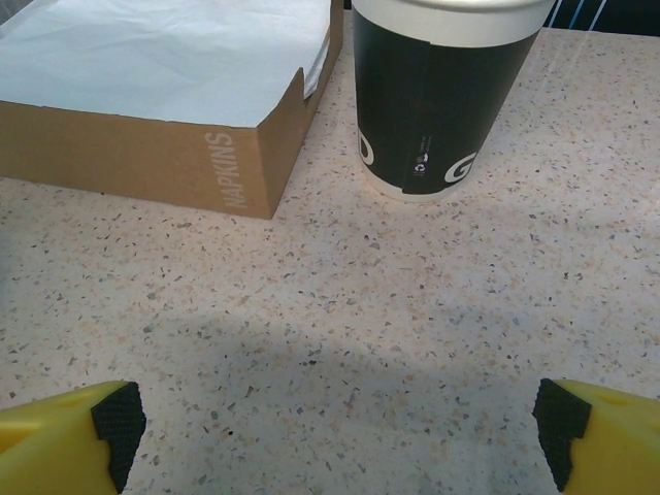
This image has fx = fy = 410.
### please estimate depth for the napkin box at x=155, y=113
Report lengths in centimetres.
19.5 centimetres.

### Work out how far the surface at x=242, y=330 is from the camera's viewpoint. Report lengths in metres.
0.178 metres.

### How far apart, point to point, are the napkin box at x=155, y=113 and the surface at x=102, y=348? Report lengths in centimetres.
11.2 centimetres.

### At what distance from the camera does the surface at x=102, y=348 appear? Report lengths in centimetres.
17.2 centimetres.

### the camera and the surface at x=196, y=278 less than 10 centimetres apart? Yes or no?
No.

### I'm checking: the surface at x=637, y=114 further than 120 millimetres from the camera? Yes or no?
Yes.

